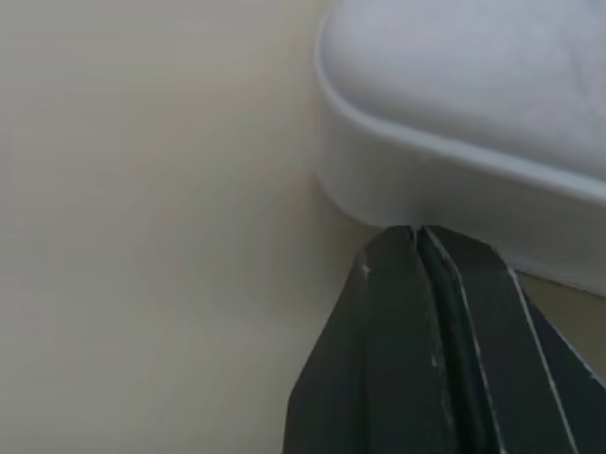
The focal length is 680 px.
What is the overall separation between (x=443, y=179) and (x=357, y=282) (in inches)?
0.75

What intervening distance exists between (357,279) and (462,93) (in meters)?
0.026

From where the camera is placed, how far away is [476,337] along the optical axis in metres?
0.063

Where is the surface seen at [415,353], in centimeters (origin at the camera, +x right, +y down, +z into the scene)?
(1.0, 1.2, 6.3)

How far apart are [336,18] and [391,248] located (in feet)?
0.104

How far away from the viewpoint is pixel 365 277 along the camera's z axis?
3.00 inches

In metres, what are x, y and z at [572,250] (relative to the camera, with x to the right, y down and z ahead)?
(0.035, 0.003, 0.087)

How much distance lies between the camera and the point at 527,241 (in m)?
0.089

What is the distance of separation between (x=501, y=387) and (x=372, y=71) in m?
0.042

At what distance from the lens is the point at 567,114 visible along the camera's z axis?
7.9 cm

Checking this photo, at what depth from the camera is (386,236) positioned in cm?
8.5

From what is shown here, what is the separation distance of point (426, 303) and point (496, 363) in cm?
1.1

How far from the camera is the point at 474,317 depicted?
0.066m

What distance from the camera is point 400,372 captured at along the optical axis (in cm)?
6.1

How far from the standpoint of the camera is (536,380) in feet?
0.199

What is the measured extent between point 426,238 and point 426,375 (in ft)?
0.087

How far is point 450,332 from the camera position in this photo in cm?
6.6

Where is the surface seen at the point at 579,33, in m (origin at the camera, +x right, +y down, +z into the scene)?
(0.035, -0.025, 0.084)
